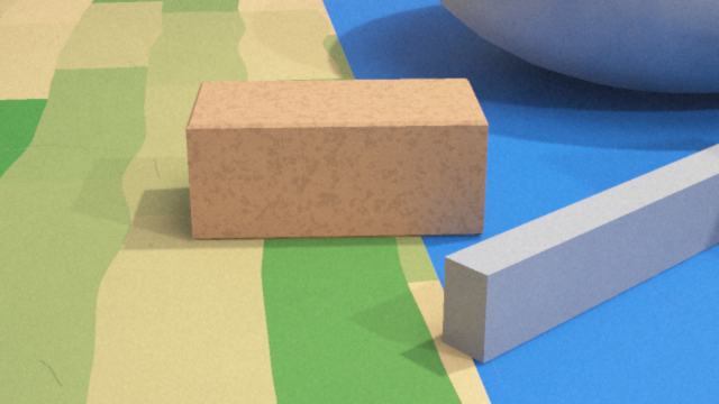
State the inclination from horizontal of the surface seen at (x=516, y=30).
51 deg.
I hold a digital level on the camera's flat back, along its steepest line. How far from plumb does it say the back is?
22 deg.
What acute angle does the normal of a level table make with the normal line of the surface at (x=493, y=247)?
0 deg.
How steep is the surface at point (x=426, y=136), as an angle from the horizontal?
90 deg.
